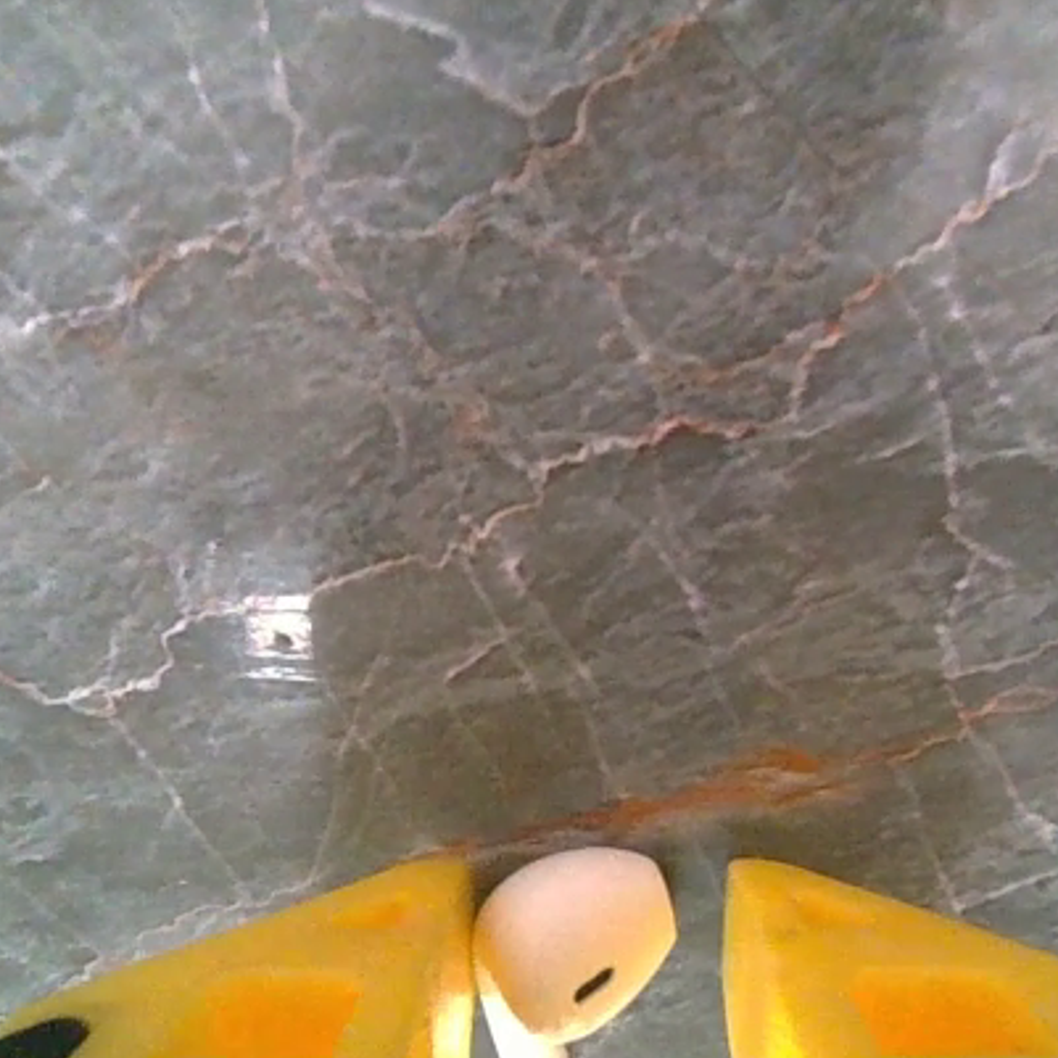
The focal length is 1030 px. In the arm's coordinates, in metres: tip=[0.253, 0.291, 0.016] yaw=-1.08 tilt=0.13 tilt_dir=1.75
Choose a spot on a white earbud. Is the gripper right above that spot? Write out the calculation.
White earbud: pixel (573, 930)
Going straight down, the gripper lands at: (600, 907)
Error right in the image ≈ -0.001 m
Error up in the image ≈ 0.003 m
Image right, in the arm's axes = (cos(yaw), sin(yaw)) = (cos(-1.08), sin(-1.08)) = (0.471, -0.882)
Image up, in the arm's axes = (-sin(yaw), cos(yaw)) = (0.882, 0.471)
Move = error right × image right + error up × image up = -0.001 × (0.471, -0.882) + 0.003 × (0.882, 0.471) = (0.002, 0.002) m
Target = tip + move = (0.253, 0.291) + (0.002, 0.002) = (0.255, 0.293) m
Distance to move = √(0.002² + 0.002²) = 0.003 m
Lined up (within 0.02 m)? 0.003 < 0.02, so yes
